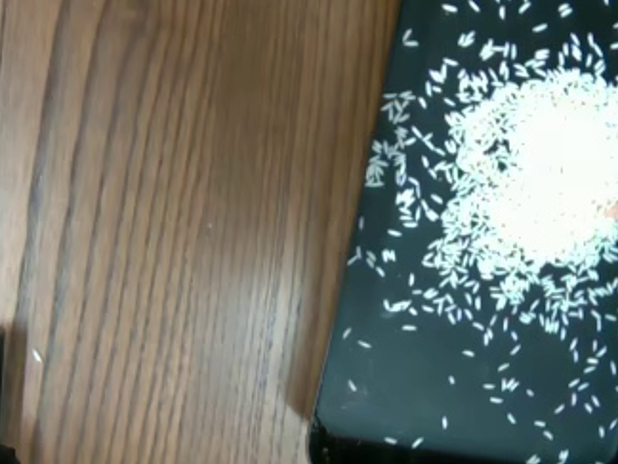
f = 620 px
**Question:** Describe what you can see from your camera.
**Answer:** A dark, flat, tray-like object on the right holds a bright heap of small pale grains, with many more scattered around it. To the left is a brown surface with a streaky grain pattern, where a single stray grain lies near the left edge. Part of something black shows at the lower left edge.

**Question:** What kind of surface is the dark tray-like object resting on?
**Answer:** A brown wood-grain surface

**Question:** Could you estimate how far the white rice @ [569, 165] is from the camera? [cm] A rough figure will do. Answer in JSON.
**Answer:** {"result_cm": 31}

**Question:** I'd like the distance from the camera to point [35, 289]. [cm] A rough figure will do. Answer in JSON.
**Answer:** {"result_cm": 29}

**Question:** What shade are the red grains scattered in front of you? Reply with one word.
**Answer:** White

